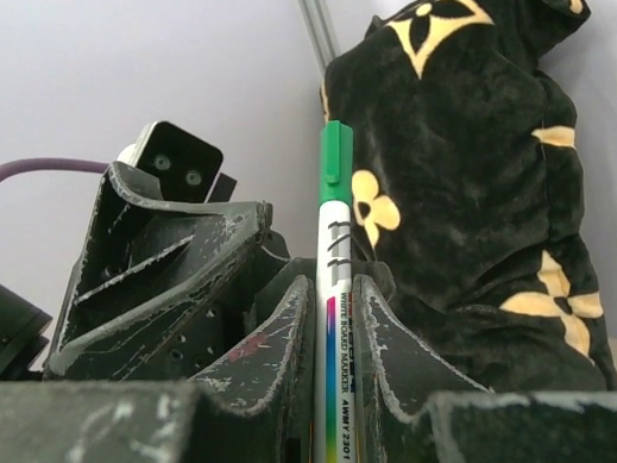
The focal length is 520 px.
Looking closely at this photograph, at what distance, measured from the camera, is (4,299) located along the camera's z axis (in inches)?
9.92

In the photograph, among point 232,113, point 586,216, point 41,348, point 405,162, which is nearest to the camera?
point 41,348

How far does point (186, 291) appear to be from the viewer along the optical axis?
147mm

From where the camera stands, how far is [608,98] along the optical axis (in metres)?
0.60

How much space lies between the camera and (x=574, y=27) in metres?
0.55

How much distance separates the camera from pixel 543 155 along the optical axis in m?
0.57

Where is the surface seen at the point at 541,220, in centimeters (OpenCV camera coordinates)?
(26.7, -1.2, 56.7)

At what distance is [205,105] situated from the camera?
749 millimetres

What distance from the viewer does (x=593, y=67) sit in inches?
23.50

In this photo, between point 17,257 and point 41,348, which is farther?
point 17,257

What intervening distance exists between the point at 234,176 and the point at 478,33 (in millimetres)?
409

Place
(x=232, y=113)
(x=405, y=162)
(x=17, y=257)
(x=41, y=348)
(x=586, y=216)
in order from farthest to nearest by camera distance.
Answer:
1. (x=232, y=113)
2. (x=586, y=216)
3. (x=17, y=257)
4. (x=405, y=162)
5. (x=41, y=348)

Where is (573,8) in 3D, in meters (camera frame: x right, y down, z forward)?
(0.281, -0.236, 0.513)

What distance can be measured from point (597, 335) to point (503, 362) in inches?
5.04

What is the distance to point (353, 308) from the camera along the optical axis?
11.2cm

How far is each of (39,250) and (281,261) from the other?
54.1cm

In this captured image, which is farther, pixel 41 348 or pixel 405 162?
pixel 405 162

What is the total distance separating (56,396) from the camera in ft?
0.12

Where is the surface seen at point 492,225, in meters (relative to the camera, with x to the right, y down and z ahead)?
(0.207, -0.007, 0.560)

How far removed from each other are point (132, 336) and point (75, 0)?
0.62 m

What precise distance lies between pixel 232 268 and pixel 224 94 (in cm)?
66.6

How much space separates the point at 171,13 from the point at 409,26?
1.083ft

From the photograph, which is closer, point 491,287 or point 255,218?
point 255,218
